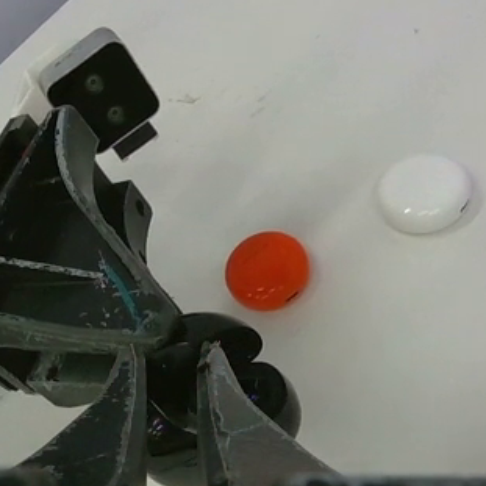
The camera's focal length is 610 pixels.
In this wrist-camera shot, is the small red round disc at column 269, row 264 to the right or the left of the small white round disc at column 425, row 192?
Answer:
left
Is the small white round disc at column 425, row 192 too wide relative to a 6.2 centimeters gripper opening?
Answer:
No
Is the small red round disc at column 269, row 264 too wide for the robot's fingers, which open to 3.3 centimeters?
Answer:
Yes
